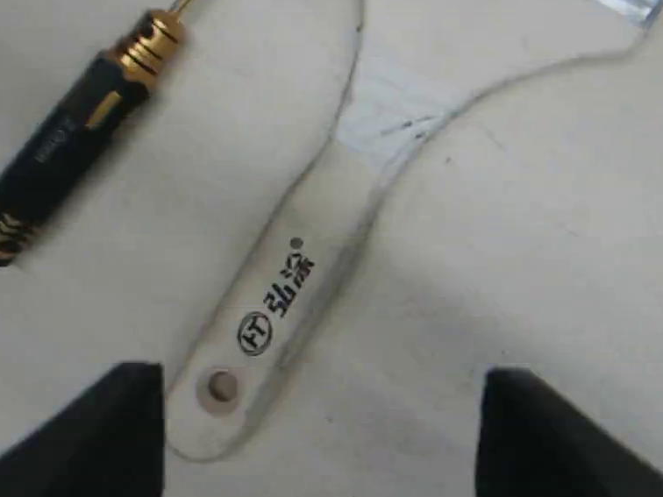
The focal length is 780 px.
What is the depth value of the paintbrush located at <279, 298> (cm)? 22.4
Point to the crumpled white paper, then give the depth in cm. Not in view
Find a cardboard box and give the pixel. Not in view
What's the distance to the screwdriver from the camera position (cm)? 22.2
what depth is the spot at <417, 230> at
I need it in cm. 22.5
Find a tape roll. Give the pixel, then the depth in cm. Not in the image
